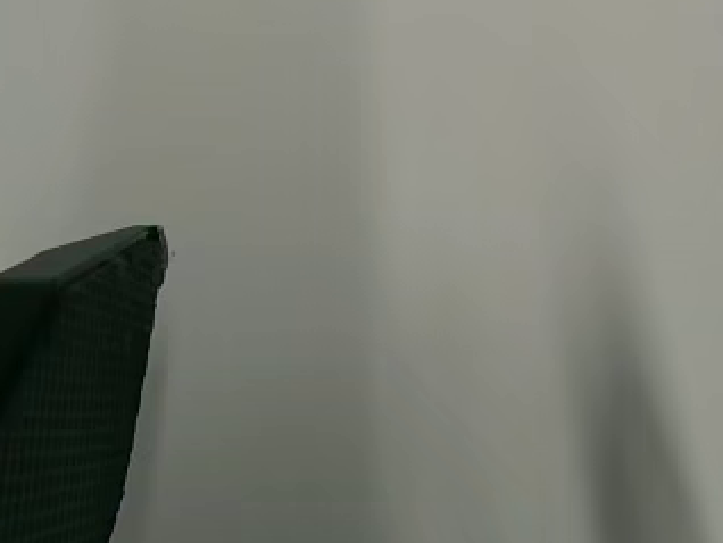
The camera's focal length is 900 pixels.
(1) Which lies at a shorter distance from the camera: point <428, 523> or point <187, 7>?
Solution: point <428, 523>
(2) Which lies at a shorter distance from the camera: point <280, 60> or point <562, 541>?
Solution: point <562, 541>
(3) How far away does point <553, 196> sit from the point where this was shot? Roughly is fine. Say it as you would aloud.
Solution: six inches
